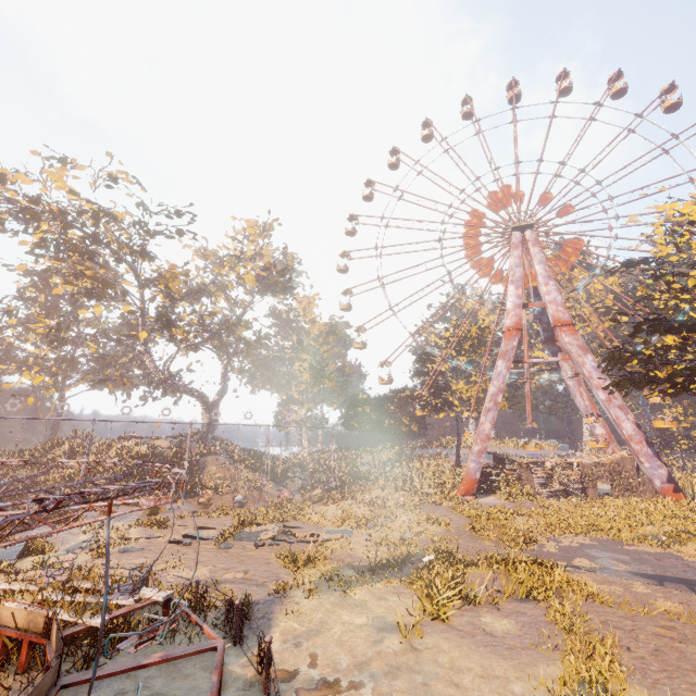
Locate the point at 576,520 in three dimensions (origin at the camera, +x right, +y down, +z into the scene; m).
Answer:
(15.43, 11.62, 23.45)

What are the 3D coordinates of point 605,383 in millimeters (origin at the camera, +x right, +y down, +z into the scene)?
(21849, 3002, 29562)

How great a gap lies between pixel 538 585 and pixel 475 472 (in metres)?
19.7

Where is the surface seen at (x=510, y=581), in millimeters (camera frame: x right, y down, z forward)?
(5318, 7630, 11383)

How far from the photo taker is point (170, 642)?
26.9ft

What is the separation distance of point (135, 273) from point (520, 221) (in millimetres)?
39586

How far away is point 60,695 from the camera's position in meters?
6.65

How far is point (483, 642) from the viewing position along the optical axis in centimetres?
851

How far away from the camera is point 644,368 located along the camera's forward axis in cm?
2298

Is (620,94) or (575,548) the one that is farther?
(620,94)

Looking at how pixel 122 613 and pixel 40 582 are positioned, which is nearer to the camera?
pixel 122 613

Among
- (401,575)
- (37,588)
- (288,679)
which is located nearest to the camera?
(288,679)

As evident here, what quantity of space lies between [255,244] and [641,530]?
4773cm

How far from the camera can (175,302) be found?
40125mm

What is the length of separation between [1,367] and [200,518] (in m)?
44.8

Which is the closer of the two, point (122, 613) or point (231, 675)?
point (231, 675)

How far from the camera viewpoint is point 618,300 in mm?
58031

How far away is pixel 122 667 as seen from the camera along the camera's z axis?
20.5 feet

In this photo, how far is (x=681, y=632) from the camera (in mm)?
9039

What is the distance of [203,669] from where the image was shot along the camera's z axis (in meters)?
7.58

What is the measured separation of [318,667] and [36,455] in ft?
126

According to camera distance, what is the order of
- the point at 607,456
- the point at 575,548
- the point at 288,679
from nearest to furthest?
the point at 288,679
the point at 575,548
the point at 607,456

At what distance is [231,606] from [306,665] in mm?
3053
